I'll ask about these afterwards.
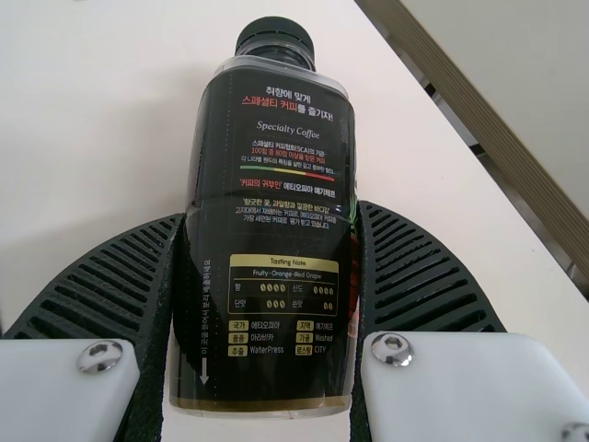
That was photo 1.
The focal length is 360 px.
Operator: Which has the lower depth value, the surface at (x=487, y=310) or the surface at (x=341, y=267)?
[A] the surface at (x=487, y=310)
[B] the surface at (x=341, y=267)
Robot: A
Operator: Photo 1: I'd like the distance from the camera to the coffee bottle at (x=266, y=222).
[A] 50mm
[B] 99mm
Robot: B
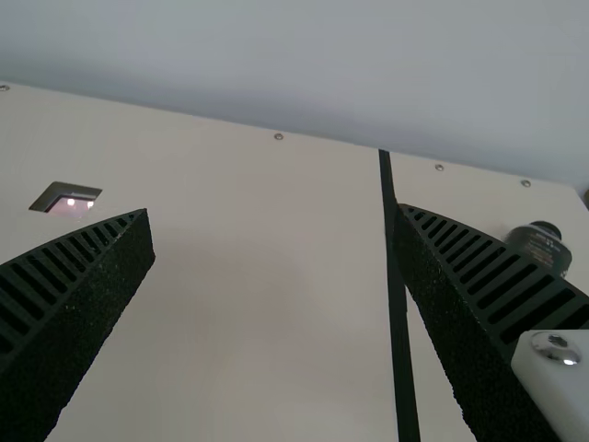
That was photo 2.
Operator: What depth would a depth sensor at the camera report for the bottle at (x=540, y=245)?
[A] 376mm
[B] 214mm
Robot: A
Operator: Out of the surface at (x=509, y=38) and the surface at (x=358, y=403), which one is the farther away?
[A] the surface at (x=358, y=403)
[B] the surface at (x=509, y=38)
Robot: B
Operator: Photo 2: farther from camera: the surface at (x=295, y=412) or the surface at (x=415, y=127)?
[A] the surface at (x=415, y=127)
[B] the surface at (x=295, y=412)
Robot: A
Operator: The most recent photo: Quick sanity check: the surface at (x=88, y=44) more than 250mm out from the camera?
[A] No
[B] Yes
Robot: B
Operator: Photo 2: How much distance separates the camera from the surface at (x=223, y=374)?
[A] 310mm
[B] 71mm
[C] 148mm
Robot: A
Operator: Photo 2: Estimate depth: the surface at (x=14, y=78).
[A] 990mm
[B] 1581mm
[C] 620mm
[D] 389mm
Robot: C
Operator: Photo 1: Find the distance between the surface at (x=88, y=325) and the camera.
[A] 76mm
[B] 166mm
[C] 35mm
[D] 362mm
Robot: A
